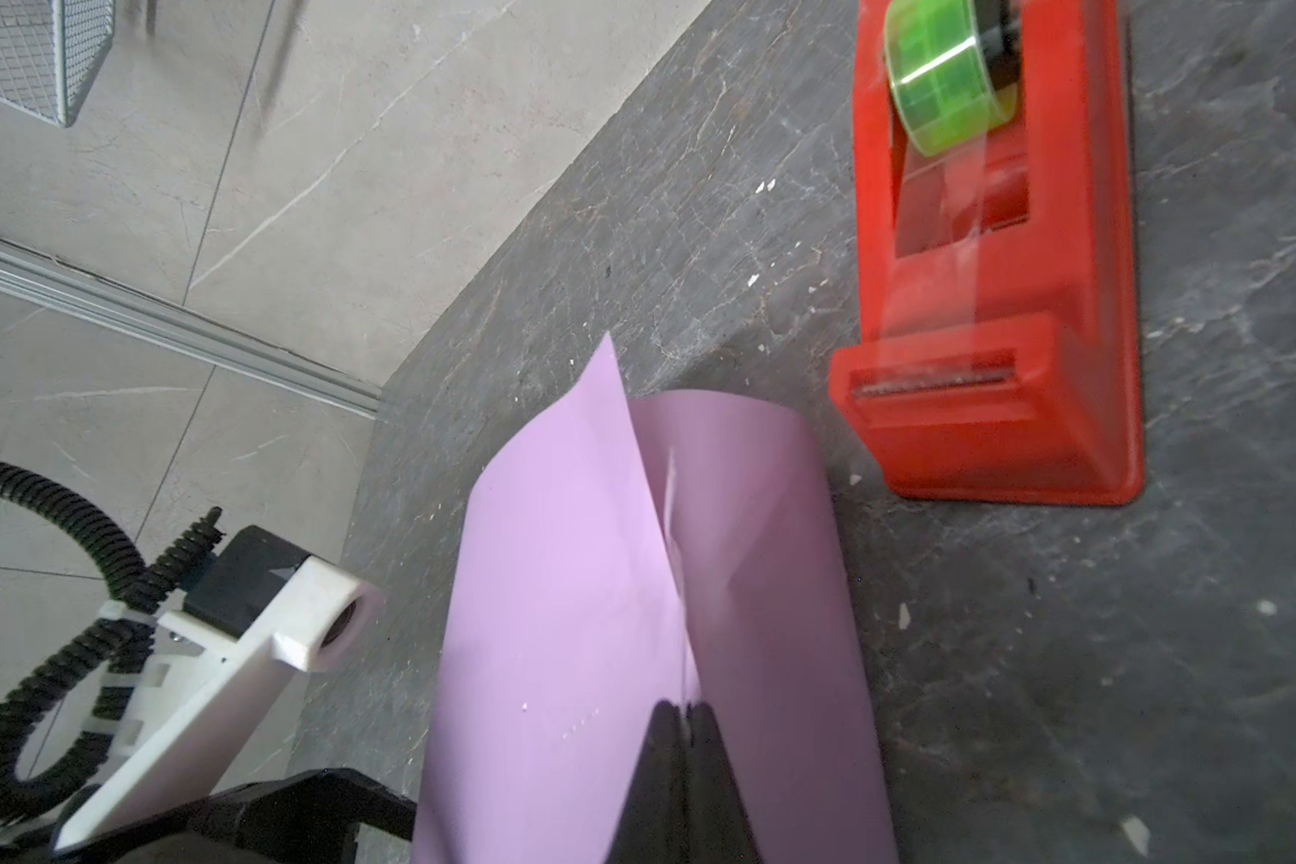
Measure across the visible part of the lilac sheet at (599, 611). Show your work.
Real size ≈ 13.2 cm
Edges: (450, 611), (850, 611)
Size in the image = 850 - 450 = 400 px
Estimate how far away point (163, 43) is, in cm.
39.9
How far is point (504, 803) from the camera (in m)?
0.133
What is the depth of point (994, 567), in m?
0.141
